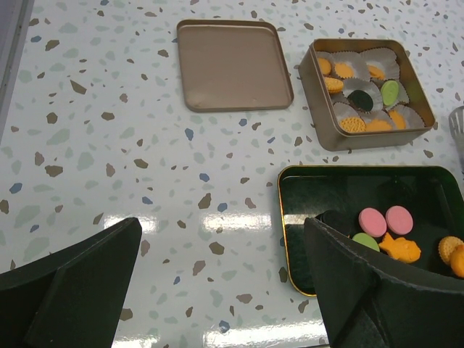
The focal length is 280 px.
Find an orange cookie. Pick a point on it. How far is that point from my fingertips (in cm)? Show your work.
Where the fingertips would meet: pixel (220, 223), depth ~ 14.8 cm
Orange cookie: pixel (324, 64), depth ~ 49.9 cm
Forward = object depth - fingertip depth = 49.9 - 14.8 = 35.1 cm
Right of the fingertips ~ 16.4 cm
Down from the fingertips ~ -22.2 cm
Straight-line distance = sqrt(forward**2 + right**2 + down**2) = sqrt(35.1**2 + 16.4**2 + (-22.2)**2) = 44.7 cm
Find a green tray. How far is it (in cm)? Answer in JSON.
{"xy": [312, 190], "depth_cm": 43.4}
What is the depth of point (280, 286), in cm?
37.9
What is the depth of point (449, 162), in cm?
50.6
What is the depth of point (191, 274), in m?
0.364
